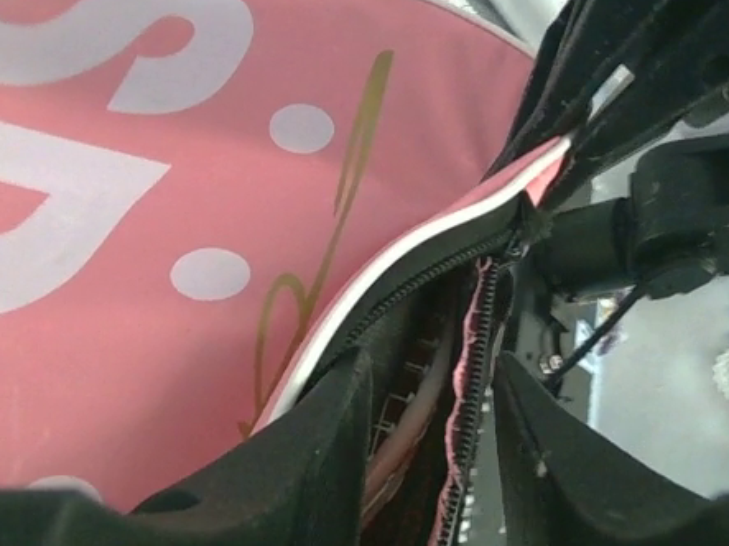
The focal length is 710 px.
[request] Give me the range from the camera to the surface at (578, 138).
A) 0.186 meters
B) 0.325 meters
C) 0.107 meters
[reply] A
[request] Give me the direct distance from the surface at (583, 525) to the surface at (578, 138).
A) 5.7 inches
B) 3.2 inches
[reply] A
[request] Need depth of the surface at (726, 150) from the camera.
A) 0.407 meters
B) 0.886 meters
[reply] A
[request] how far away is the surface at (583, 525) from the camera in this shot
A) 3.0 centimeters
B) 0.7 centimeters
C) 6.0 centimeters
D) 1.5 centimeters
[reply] C
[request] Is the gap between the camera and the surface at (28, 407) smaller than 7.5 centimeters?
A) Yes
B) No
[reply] B
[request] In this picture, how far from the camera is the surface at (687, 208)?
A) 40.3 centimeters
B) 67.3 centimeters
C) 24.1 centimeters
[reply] A
